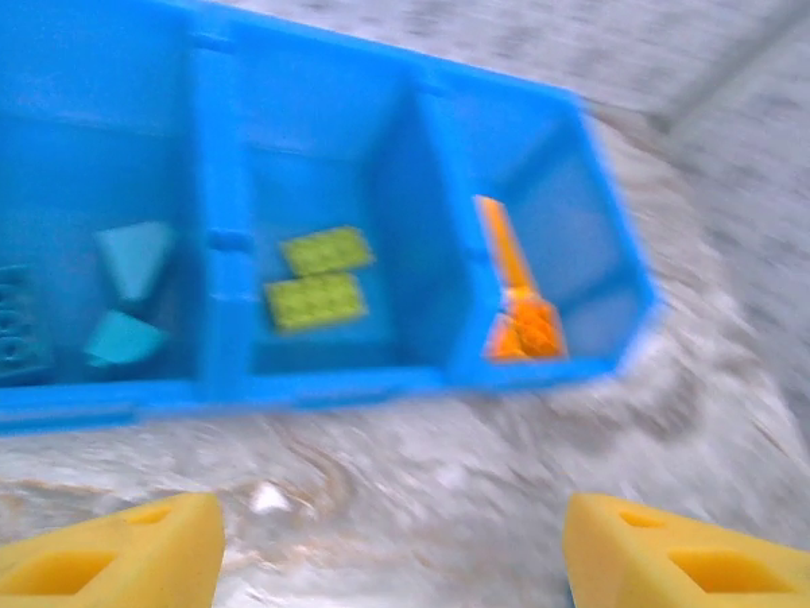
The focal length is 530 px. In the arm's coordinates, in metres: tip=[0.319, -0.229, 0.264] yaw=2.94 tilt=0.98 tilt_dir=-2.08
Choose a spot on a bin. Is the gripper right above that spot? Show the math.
Bin: pixel (352, 384)
Spot straight below the gripper: (213, 568)
Error right in the image ≈ 0.061 m
Error up in the image ≈ 0.100 m
Image right, in the arm's axes = (cos(yaw), sin(yaw)) = (cos(2.94), sin(2.94)) = (-0.980, 0.200)
Image up, in the arm's axes = (-sin(yaw), cos(yaw)) = (-0.200, -0.980)
Move = error right × image right + error up × image up = 0.061 × (-0.980, 0.200) + 0.100 × (-0.200, -0.980) = (-0.080, -0.086) m
Target = tip + move = (0.319, -0.229) + (-0.080, -0.086) = (0.239, -0.315) m
Length of the move = √((-0.080)² + (-0.086)²) = 0.117 m
Lined up (within 0.02 m)? 0.117 ≥ 0.02, so no
